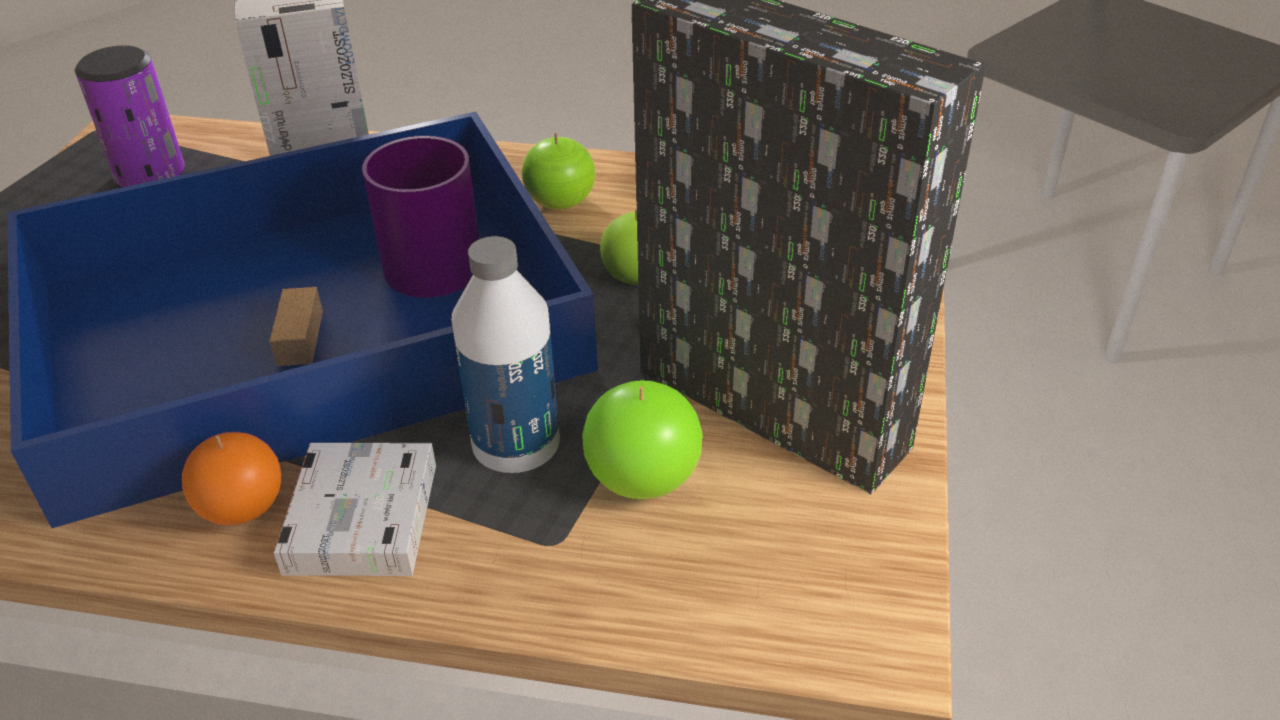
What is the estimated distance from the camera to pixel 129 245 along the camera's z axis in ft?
3.308

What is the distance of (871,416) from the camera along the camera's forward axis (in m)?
0.762

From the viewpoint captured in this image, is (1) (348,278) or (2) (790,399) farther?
(1) (348,278)

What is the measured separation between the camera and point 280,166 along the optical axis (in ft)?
3.343

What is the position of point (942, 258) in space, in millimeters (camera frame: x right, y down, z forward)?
(186, -62, 716)

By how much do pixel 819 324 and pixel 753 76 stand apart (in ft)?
0.546

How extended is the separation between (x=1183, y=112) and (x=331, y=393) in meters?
1.551

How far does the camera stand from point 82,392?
35.25 inches

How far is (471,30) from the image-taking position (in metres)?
3.173

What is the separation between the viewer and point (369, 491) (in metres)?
0.783

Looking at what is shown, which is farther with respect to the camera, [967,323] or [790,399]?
[967,323]

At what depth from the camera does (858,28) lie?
0.675m

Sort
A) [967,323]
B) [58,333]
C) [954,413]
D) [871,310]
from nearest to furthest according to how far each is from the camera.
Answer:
[871,310] < [58,333] < [954,413] < [967,323]

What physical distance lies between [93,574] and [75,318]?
0.942 ft

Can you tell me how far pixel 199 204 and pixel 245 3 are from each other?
0.628 ft

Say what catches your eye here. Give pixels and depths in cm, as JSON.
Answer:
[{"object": "can", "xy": [130, 114], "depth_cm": 106.2}]

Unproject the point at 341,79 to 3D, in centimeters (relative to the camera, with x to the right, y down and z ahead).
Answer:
(-27.7, -26.0, 108.1)

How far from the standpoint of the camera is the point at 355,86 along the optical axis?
1.089m
